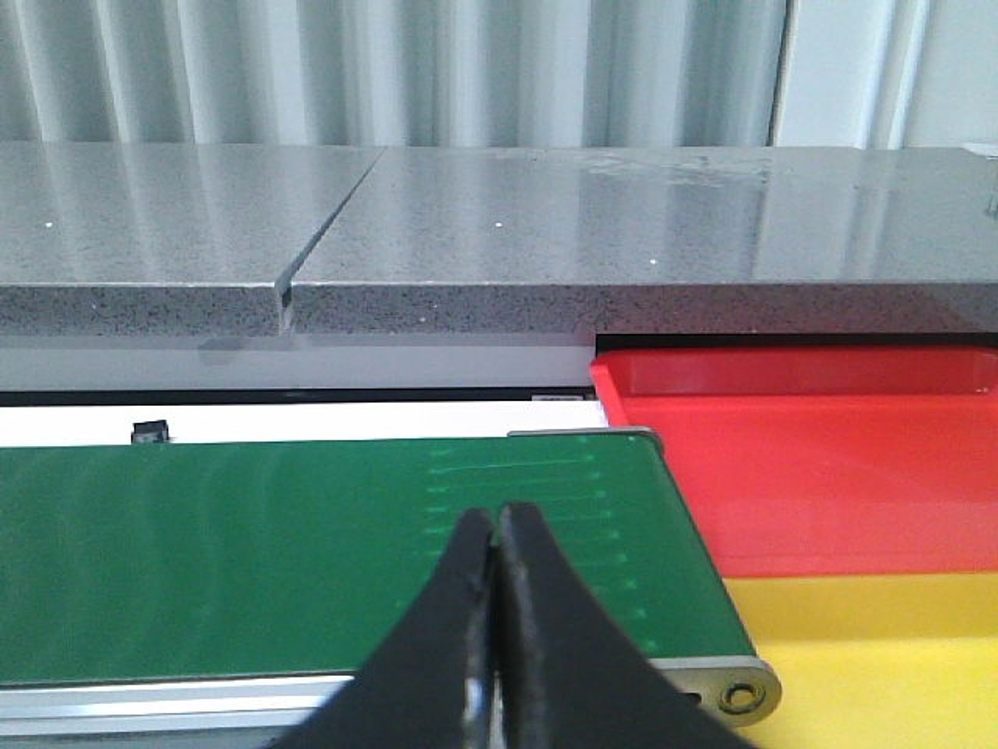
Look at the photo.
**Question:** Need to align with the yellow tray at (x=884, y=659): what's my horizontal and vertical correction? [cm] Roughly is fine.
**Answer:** right 17 / down 17

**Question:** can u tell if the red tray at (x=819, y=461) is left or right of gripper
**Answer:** right

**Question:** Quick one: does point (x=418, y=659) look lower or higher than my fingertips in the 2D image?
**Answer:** lower

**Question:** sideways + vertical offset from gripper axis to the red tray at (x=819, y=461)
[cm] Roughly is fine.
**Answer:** right 20 / down 16

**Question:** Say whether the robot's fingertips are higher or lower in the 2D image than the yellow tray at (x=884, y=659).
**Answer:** higher

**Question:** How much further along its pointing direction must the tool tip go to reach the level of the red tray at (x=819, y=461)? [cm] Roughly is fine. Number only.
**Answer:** 34

